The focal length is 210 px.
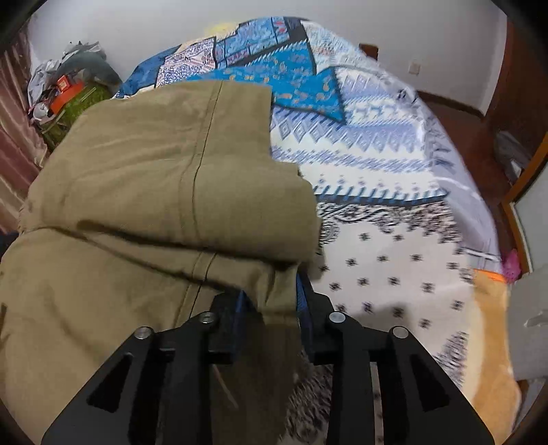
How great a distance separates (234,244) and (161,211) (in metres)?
0.048

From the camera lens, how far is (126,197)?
4.53 inches

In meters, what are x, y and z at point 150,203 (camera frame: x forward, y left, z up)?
(0.115, 0.072, 0.014)

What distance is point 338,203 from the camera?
170 millimetres

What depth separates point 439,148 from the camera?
7.28 inches

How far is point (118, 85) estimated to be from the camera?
105.0cm

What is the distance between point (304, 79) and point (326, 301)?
0.988 feet

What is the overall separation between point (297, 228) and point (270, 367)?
85mm

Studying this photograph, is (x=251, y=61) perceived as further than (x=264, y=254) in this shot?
Yes

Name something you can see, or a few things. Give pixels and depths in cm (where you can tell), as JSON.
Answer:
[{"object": "patterned bedspread", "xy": [394, 192], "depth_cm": 15.8}, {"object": "olive-green pants", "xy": [147, 192]}]

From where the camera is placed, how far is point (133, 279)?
11.0cm

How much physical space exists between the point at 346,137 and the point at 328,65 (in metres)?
0.156

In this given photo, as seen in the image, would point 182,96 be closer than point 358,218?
No

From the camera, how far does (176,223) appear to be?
115 millimetres

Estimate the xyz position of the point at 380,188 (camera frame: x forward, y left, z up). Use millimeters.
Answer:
(164, -97, 33)

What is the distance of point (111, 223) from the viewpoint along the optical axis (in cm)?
11.2

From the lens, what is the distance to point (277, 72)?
0.264 m
